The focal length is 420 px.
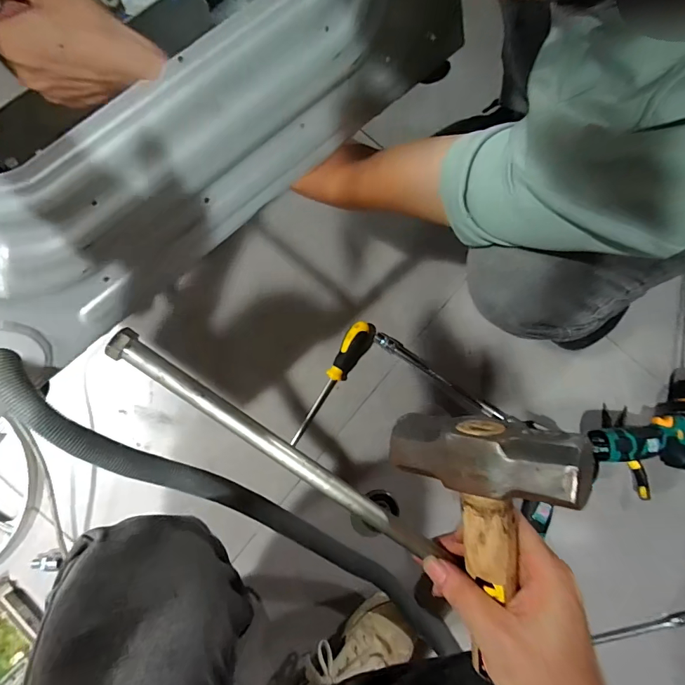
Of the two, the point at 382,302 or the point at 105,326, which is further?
the point at 382,302

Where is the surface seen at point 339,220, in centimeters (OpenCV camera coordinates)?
(-0.5, -20.3, 69.4)

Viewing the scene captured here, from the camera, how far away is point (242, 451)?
668 millimetres

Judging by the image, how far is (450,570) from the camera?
0.859 feet

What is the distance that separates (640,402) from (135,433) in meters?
0.838

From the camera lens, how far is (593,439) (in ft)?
2.137

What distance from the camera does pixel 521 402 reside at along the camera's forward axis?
71.3 centimetres

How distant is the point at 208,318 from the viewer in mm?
666

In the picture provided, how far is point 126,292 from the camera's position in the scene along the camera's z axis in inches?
14.72

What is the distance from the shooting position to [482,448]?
0.236 m

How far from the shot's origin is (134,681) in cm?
25.1

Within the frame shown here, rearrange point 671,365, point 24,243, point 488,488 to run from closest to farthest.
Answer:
point 488,488, point 24,243, point 671,365

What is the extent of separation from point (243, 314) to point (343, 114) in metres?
0.366

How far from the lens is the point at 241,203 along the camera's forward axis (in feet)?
1.288

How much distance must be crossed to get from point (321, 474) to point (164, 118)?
0.265m

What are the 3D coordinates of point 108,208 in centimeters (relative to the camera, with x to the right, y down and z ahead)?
(-17.0, -9.8, 30.2)

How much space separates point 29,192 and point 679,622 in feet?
3.259

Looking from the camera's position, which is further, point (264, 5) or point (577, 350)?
point (577, 350)

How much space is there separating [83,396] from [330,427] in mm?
385

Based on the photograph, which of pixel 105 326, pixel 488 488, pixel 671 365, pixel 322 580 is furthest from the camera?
pixel 671 365

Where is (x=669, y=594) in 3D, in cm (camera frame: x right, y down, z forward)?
(52.0, 40.2, 66.1)

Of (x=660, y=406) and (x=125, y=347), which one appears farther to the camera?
(x=660, y=406)

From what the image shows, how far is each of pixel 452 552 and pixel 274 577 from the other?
45.3 centimetres
